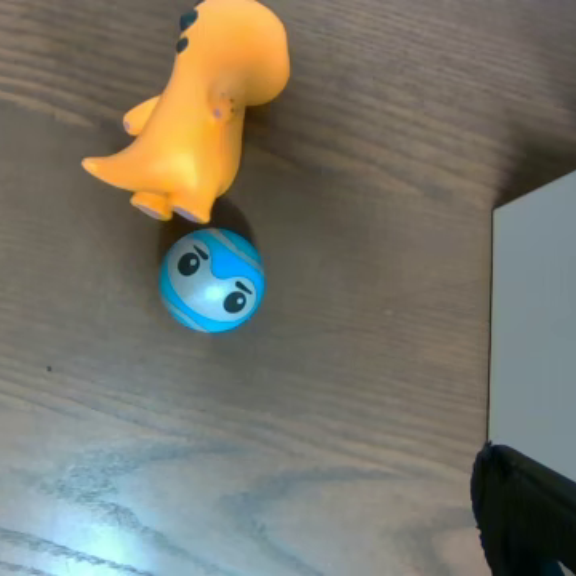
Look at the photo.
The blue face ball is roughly 5.5 cm across.
